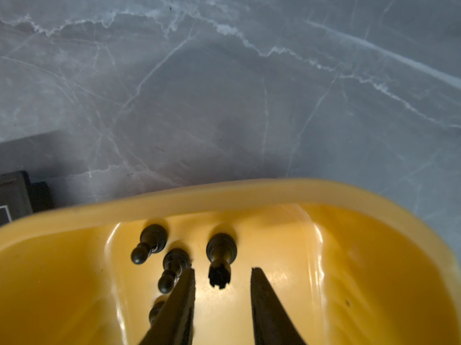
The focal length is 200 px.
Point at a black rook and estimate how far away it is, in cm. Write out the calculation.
Position in the image: (220, 256)
Edge pixels: (221, 232), (221, 289)
Size in pixels = 289 − 232 = 57 px
Actual size ≈ 2.9 cm
Depth = focal length × actual size / size in pixels = 200 × 2.9 / 57 = 10.2 cm
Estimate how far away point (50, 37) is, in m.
0.114
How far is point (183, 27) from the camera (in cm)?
11.0
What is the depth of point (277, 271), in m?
0.120
